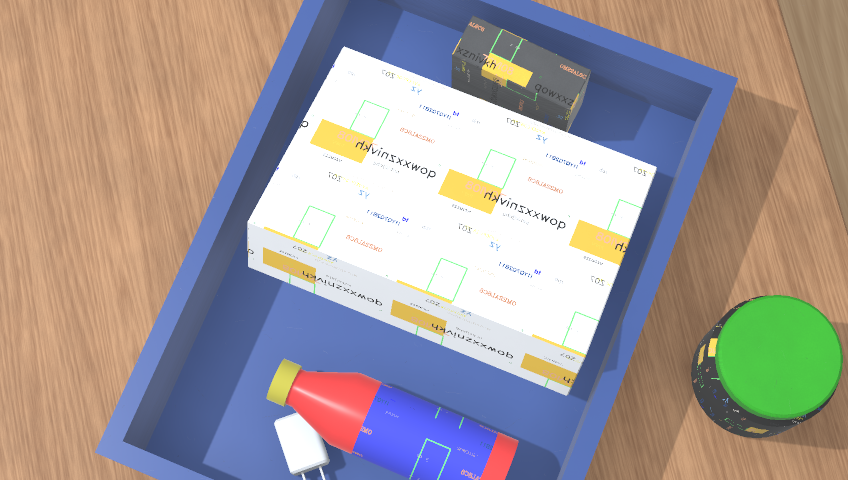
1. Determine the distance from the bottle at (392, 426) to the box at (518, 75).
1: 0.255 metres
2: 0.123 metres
1
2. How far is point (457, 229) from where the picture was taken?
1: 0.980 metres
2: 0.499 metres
1
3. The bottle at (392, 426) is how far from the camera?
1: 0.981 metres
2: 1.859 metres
1
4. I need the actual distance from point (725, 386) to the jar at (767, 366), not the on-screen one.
0.030 metres
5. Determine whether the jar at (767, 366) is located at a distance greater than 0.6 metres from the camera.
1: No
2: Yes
2
